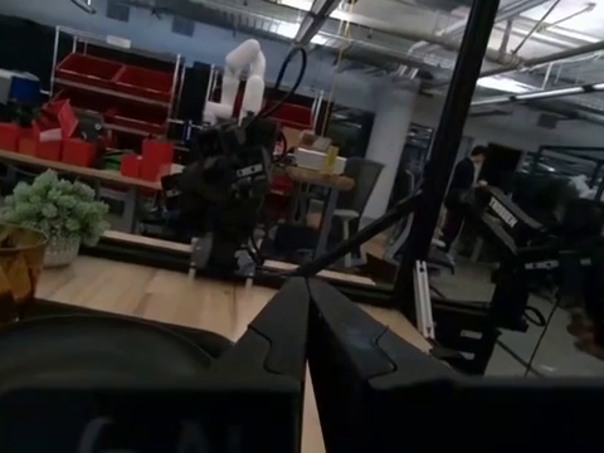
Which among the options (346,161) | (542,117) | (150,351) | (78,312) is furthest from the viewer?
(542,117)

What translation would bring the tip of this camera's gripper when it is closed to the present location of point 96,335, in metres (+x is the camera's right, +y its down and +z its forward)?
(-0.234, 0.102, 0.329)

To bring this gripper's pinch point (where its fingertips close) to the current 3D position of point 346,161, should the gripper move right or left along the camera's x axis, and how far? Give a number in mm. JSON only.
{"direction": "right", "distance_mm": 282}

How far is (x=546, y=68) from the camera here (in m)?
4.87

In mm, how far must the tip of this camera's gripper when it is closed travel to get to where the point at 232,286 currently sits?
650

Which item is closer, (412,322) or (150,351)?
(150,351)

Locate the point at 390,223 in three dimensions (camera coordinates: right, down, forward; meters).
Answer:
(0.164, -0.006, 0.778)

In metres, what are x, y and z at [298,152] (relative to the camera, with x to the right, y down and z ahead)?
(-0.025, -0.448, 2.495)

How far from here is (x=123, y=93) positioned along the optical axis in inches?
156.85

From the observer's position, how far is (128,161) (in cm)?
236.4

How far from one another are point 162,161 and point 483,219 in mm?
2037

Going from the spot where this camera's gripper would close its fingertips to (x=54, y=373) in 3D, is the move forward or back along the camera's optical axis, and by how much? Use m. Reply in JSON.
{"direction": "forward", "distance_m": 0.263}

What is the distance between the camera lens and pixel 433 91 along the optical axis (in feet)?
17.60

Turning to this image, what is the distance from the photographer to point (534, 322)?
2.924 ft

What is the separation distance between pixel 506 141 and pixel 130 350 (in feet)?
18.33

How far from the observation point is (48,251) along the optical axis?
0.60 metres

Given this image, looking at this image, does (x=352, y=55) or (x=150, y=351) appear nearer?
(x=150, y=351)

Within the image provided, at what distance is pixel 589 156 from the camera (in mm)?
4971

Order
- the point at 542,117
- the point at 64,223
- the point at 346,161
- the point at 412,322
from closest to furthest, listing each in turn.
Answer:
1. the point at 64,223
2. the point at 412,322
3. the point at 346,161
4. the point at 542,117

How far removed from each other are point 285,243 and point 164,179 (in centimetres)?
230.1

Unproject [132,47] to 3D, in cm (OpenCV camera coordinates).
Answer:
(-196.3, -207.8, 458.3)

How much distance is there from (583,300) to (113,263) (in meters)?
0.79

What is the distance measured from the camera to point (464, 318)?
847 millimetres

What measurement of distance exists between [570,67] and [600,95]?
482 millimetres

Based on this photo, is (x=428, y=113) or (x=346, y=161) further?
(x=428, y=113)

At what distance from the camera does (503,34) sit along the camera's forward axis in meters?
4.48

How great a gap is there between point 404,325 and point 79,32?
5.18 meters
